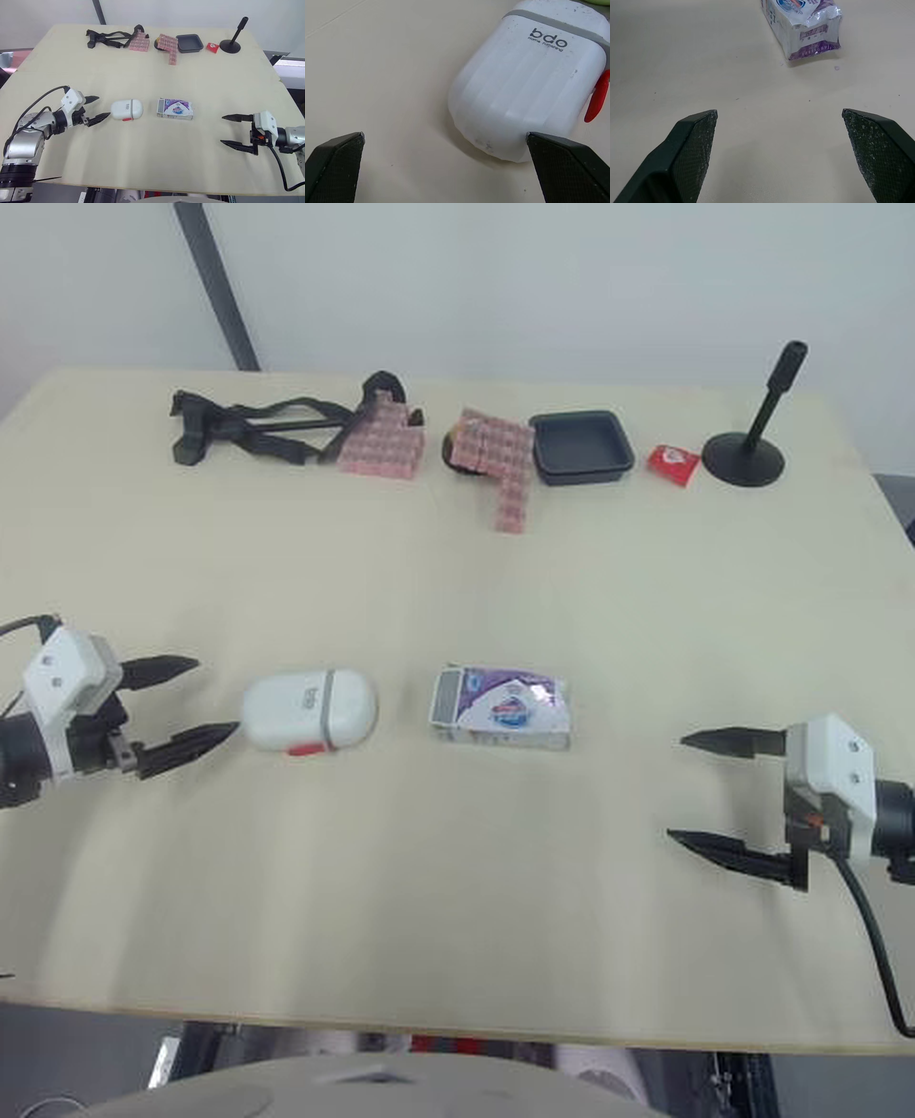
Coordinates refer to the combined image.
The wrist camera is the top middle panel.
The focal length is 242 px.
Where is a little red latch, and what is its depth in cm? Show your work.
Position in the image: (597, 95)
Endpoints: (590, 121), (607, 70)
Size in the image = √((607 - 590)² + (121 - 70)²) = 54 px
True size ≈ 3.1 cm
Depth = focal length × true size / size in the image = 242 × 3.1 / 54 = 13.9 cm
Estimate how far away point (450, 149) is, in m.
0.14
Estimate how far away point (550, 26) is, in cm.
13.5
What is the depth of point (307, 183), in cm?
6.2
